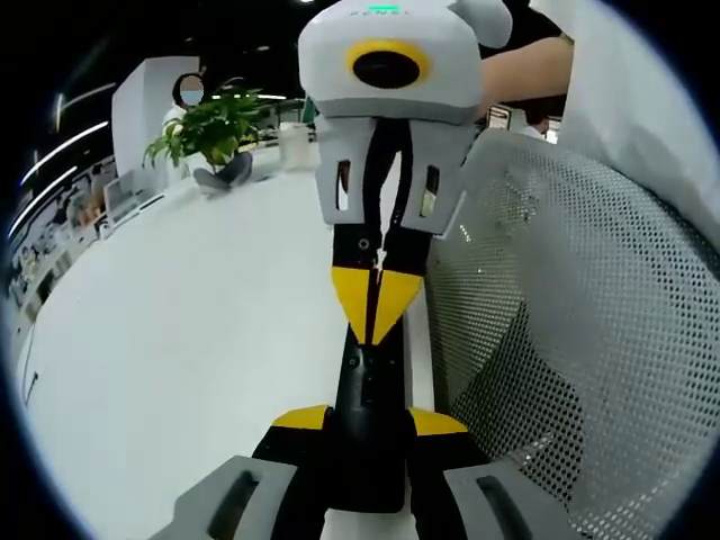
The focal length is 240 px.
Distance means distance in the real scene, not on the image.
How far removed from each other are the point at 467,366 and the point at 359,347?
83 mm

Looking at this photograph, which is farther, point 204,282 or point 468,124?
point 204,282

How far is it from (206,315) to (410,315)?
7.16 inches

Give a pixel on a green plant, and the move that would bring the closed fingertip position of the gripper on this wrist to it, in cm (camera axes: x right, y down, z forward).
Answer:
[214,124], offset (-41.0, -47.6, 28.3)

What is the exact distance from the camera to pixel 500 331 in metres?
0.15

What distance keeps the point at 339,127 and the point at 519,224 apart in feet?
0.50

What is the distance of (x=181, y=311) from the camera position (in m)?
0.18

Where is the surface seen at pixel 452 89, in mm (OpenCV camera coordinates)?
(34, -83, 70)

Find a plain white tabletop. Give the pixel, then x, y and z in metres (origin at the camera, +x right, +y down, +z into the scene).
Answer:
(191,338), at (-0.156, 0.044, 0.159)

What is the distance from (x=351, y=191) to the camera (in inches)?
4.56

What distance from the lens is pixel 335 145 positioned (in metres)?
0.11

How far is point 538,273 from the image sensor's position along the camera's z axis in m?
0.14

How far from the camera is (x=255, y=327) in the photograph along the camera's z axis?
173 mm

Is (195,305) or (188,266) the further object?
(188,266)

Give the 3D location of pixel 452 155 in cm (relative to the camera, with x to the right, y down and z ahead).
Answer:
(4.1, -6.6, 10.2)

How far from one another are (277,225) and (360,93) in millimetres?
267

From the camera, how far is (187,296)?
19.8cm

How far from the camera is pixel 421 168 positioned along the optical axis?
0.353ft

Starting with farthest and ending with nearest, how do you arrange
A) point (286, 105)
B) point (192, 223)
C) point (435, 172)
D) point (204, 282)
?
1. point (286, 105)
2. point (192, 223)
3. point (204, 282)
4. point (435, 172)

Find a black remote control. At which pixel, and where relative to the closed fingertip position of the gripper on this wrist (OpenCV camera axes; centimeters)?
[369, 422], offset (0.1, 1.4, -2.3)
